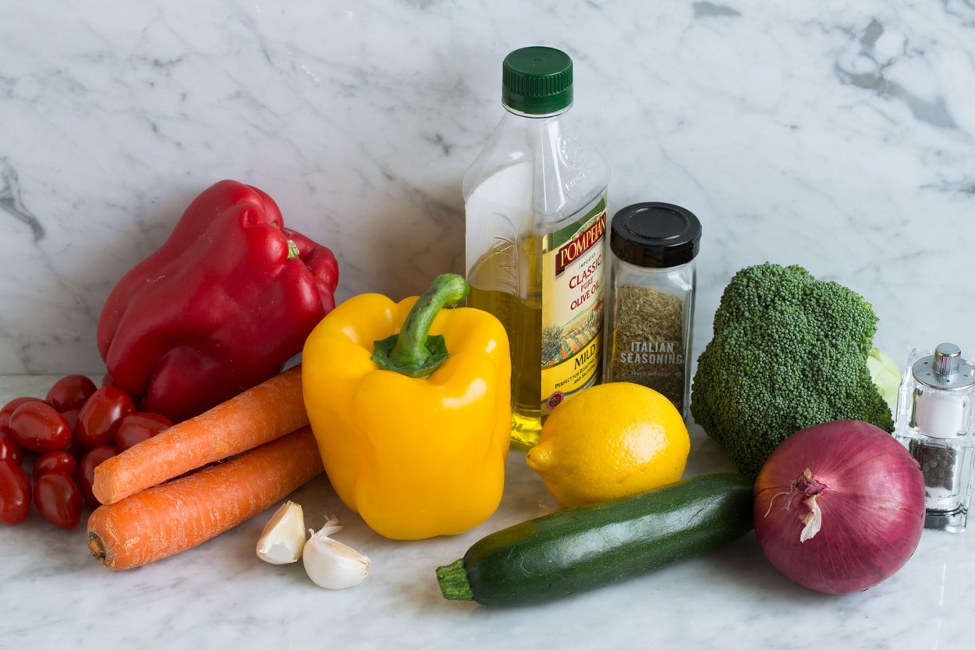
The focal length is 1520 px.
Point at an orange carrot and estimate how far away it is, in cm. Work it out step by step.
Pixel: (201, 502)
Edge pixels: (90, 549), (318, 454)
Apparent size = √((318 − 90)² + (549 − 454)²) = 247 px
Physical size ≈ 12.1 cm
Depth = focal length × physical size ÷ apparent size = 1520 × 12.1 ÷ 247 = 74.5 cm
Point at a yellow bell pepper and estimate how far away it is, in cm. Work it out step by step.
Pixel: (413, 410)
Edge pixels: (389, 299), (434, 535)
Apparent size = √((434 − 389)² + (535 − 299)²) = 240 px
Physical size ≈ 11.5 cm
Depth = focal length × physical size ÷ apparent size = 1520 × 11.5 ÷ 240 = 72.8 cm
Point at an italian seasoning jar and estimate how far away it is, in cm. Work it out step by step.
Pixel: (651, 299)
Edge pixels: (651, 386), (654, 203)
Apparent size = √((654 − 651)² + (386 − 203)²) = 183 px
Physical size ≈ 9.4 cm
Depth = focal length × physical size ÷ apparent size = 1520 × 9.4 ÷ 183 = 78.1 cm
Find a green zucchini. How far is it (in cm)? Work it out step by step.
Pixel: (600, 541)
Edge pixels: (440, 584), (749, 500)
Apparent size = √((749 − 440)² + (584 − 500)²) = 320 px
Physical size ≈ 14.9 cm
Depth = focal length × physical size ÷ apparent size = 1520 × 14.9 ÷ 320 = 70.8 cm
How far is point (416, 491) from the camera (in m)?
0.725
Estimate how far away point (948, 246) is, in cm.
80.8
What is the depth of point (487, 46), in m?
0.768
